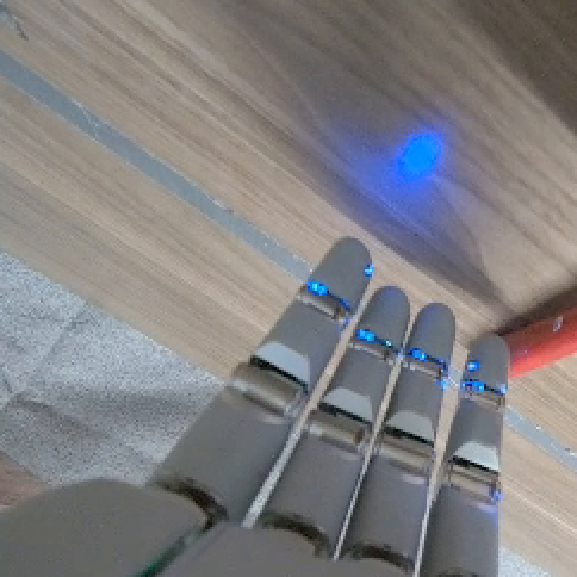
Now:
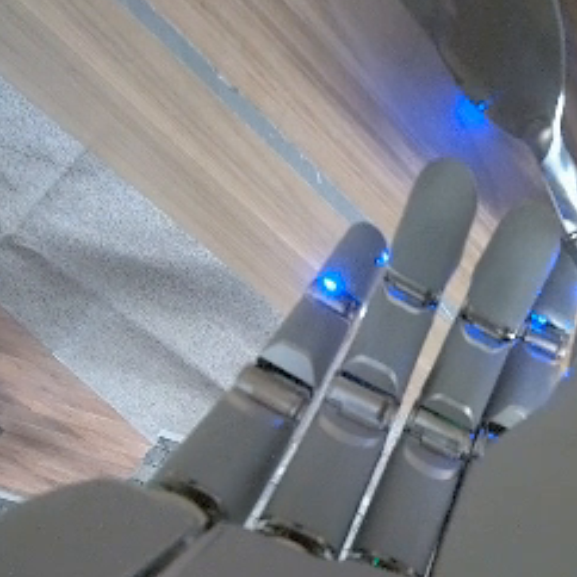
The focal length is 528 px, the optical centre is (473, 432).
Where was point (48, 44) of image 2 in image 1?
[54, 209]
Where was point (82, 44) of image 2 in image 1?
[85, 202]
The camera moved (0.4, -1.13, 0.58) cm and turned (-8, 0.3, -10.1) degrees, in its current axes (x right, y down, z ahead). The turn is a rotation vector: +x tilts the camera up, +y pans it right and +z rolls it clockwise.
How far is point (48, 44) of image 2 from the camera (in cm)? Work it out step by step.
Match in image 1: (54, 209)
Lens distortion: small, but non-square pixels can throw off triangulation
Depth by eye ≈ 21.3 cm
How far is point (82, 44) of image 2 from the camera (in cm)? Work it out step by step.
Match in image 1: (85, 202)
Lens distortion: small, but non-square pixels can throw off triangulation
Depth by eye ≈ 19.6 cm
